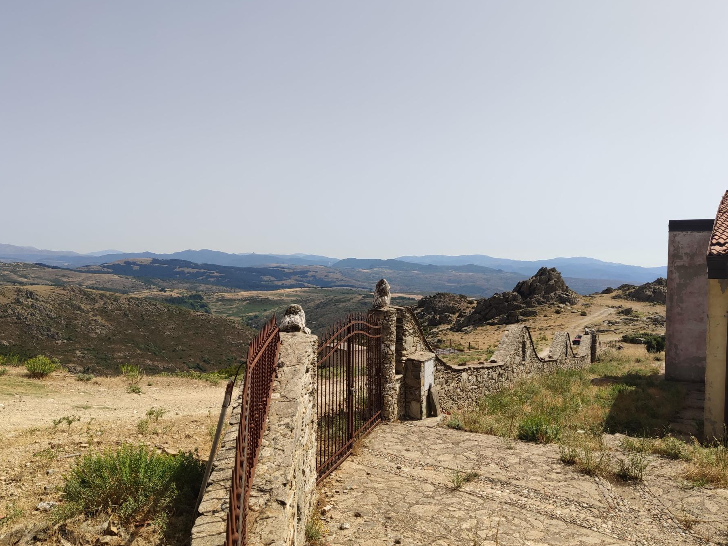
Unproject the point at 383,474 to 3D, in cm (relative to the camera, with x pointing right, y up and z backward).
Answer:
(30, -318, -682)

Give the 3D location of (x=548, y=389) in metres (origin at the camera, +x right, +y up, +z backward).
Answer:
(6.36, -4.03, -14.99)

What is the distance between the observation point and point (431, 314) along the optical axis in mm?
55754

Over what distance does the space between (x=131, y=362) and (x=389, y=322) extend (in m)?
37.8

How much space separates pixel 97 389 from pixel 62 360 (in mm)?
27121

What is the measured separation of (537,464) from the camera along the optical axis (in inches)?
288

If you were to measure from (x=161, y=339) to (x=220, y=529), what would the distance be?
52132 mm

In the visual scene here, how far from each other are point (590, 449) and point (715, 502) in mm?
2059

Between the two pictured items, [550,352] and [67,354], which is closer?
[550,352]

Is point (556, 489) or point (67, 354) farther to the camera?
point (67, 354)

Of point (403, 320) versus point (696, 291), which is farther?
point (696, 291)

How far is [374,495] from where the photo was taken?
601cm

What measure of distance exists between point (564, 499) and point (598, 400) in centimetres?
812

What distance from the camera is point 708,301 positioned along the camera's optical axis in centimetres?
1003

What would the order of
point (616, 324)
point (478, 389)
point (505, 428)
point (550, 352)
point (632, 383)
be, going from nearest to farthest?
point (505, 428) → point (478, 389) → point (632, 383) → point (550, 352) → point (616, 324)

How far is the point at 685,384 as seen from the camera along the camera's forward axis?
16301mm

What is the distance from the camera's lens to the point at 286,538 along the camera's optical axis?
136 inches

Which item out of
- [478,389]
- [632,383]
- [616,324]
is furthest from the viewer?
[616,324]

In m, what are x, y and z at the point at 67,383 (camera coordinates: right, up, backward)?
(-9.26, -3.45, -13.35)

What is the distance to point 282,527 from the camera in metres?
3.44

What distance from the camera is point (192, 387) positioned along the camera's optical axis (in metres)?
15.7

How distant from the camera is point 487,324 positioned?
139ft

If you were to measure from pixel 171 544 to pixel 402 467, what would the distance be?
396 centimetres
